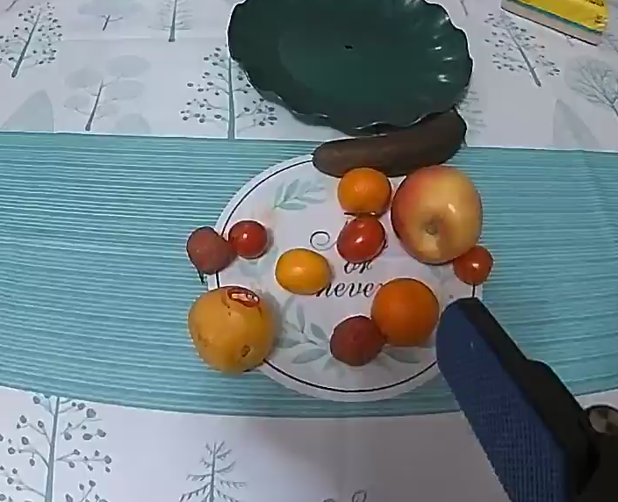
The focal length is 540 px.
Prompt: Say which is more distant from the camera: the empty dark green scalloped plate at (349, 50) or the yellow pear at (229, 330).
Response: The empty dark green scalloped plate, it's more distant.

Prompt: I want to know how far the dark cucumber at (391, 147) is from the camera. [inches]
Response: Approximately 16.4in.

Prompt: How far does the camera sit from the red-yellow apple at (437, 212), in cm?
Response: Approximately 35.6cm.

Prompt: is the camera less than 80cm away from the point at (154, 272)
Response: yes

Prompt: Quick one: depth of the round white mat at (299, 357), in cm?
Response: I'd say 35.7cm.

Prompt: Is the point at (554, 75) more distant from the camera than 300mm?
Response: yes

